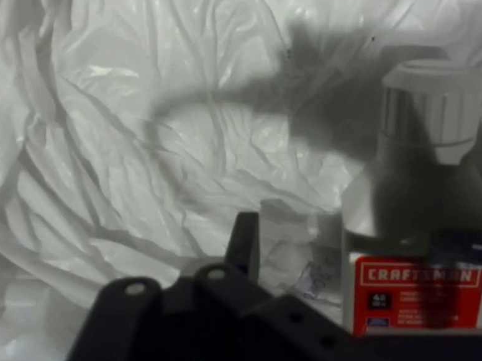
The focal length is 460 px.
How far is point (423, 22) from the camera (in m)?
0.155
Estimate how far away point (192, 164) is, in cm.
19.0
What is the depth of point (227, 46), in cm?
16.7
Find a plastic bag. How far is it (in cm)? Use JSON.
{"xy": [158, 103], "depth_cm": 17.9}
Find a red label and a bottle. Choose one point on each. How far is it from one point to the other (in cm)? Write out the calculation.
Red label: pixel (414, 294), depth ≈ 15.9 cm
Bottle: pixel (425, 226), depth ≈ 15.0 cm
Offset in the image plane ≈ 2.5 cm
Depth offset = 15.9 - 15.0 = 0.9 cm
Total distance = √(offset in the image plane² + depth offset²) = √(2.5² + 0.9²) = 2.7 cm
